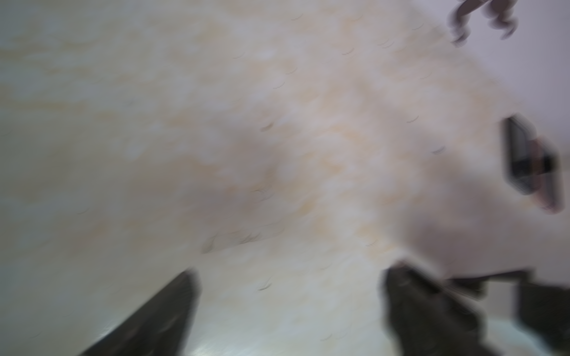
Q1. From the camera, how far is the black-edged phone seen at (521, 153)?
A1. Roughly 0.409 m

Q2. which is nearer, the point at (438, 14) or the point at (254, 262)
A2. The point at (254, 262)

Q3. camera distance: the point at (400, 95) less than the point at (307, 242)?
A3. Nope

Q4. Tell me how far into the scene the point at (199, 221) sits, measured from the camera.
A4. Roughly 0.175 m

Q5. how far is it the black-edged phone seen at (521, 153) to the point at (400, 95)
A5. Roughly 0.323 m

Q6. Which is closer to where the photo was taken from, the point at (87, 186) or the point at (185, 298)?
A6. The point at (185, 298)

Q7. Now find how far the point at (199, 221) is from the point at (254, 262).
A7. Roughly 0.061 m

